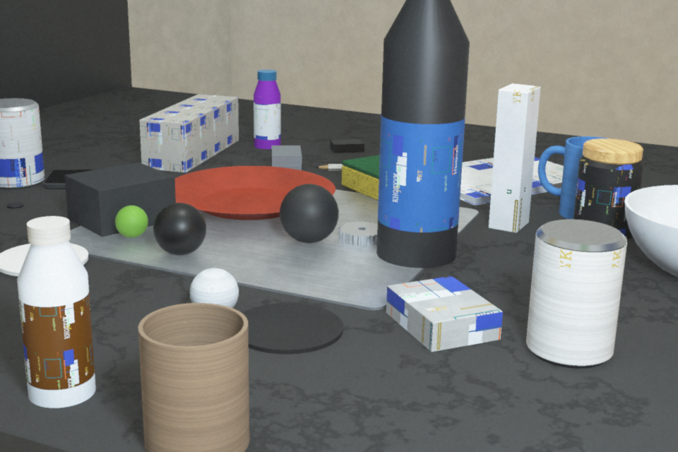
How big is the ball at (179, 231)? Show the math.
Physical size ≈ 5.5 cm
Edge pixels: (179, 203), (179, 255)
Size in pixels = 255 − 203 = 52 px
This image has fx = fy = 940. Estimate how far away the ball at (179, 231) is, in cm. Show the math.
Depth = focal length × physical size / size in pixels = 940 × 5.5 / 52 = 99.4 cm
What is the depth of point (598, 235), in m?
0.778
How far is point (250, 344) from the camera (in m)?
0.813
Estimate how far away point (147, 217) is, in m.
1.106
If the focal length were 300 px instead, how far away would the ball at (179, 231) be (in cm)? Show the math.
Depth = focal length × physical size / size in pixels = 300 × 5.5 / 52 = 31.7 cm
